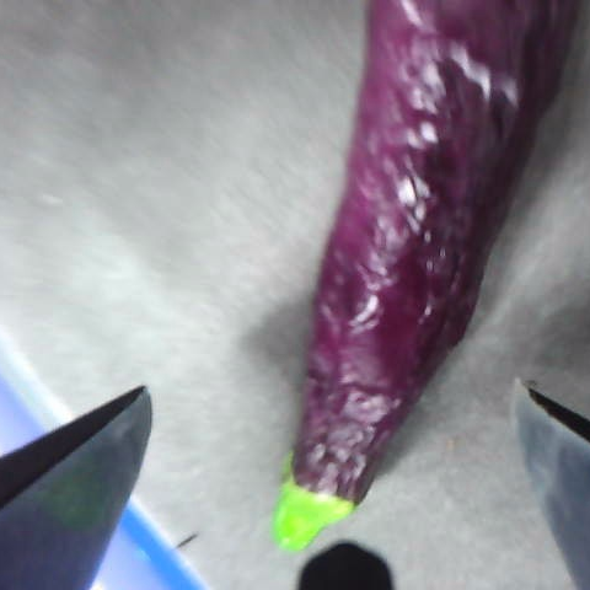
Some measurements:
In image pixel coordinates, with x growing rightward, does the eggplant located at (x=464, y=73) have a larger x value than the green cap located at (x=305, y=510)? Answer: yes
Which side of the eggplant located at (x=464, y=73), left or right from the camera's view, is nearer to the green cap located at (x=305, y=510) for a hand to reach in? Answer: left
A scan reads the image's pixels row by row starting from the bottom. Which does it reach first, the eggplant located at (x=464, y=73) or the green cap located at (x=305, y=510)? Answer: the green cap
